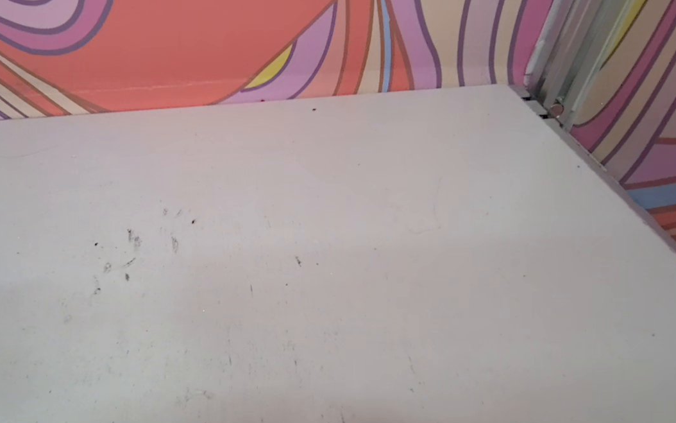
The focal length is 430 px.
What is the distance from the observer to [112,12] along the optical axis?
343 millimetres

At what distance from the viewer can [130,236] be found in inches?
9.51

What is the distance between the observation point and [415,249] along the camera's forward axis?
25.9cm

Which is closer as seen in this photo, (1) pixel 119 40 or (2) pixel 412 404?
(2) pixel 412 404

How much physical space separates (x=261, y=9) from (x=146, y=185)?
0.584 ft

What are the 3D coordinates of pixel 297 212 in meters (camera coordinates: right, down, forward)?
(-0.028, 0.002, 0.273)

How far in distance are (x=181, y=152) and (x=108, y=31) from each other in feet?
0.435

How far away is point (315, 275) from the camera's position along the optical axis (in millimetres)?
235

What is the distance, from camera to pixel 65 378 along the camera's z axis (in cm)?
16.9

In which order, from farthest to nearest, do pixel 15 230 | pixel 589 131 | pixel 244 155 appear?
pixel 589 131 → pixel 244 155 → pixel 15 230

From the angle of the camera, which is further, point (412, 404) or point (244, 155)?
point (244, 155)

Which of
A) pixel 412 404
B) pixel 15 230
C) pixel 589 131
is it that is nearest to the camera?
pixel 412 404

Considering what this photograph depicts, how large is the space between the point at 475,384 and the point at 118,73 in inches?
14.05

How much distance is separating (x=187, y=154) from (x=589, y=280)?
0.833 feet

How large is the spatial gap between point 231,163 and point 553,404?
0.226 metres

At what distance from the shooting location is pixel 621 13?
410 millimetres

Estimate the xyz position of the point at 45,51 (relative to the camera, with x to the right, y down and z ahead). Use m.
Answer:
(-0.251, -0.130, 0.343)

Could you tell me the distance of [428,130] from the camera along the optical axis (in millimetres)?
356

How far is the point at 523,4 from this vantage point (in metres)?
0.425

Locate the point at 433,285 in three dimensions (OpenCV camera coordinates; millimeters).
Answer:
(47, 38, 239)

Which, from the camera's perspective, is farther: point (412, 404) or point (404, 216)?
point (404, 216)

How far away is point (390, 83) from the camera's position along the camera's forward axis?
0.434 metres

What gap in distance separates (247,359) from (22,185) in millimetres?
211
